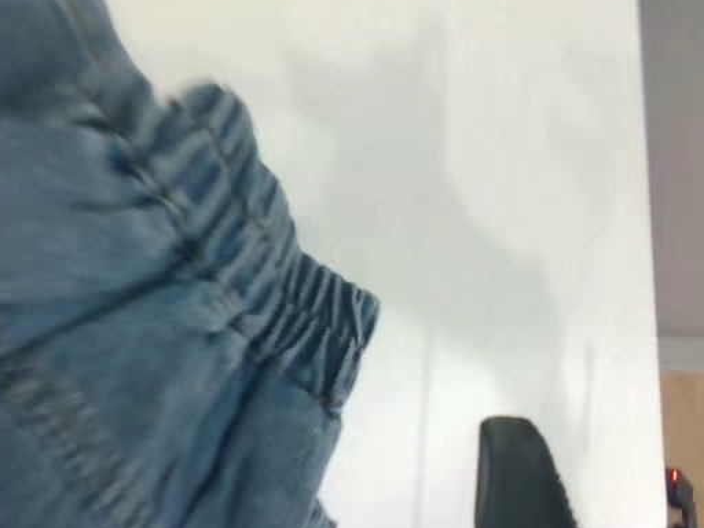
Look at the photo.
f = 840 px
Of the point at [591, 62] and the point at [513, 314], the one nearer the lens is the point at [513, 314].
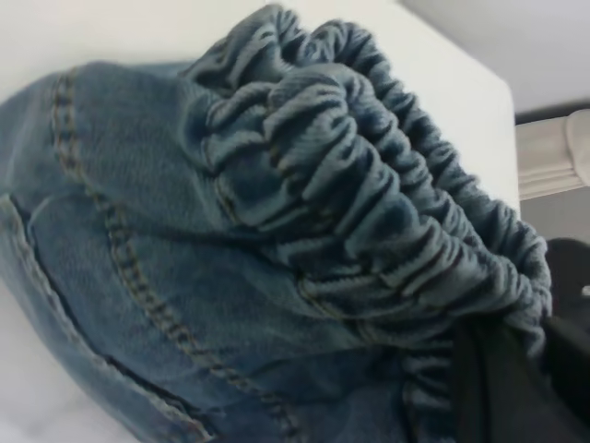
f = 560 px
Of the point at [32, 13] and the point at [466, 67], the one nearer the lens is the point at [32, 13].
